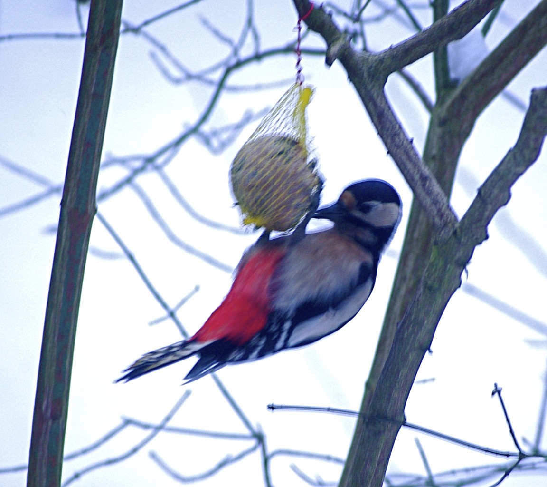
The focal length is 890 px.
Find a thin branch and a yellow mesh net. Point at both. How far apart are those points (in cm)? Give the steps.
Thin branch: at (403, 424), depth ≈ 58.0 cm
Yellow mesh net: at (277, 166), depth ≈ 62.7 cm
Difference in the image plane ≈ 19.1 cm
Depth difference = 62.7 - 58.0 = 4.7 cm
Total distance = sqrt(difference in the image plane^2 + depth difference^2) = sqrt(19.1^2 + 4.7^2) = 19.7 cm
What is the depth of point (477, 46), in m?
0.789
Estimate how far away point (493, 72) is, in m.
0.759
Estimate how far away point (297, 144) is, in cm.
64.4
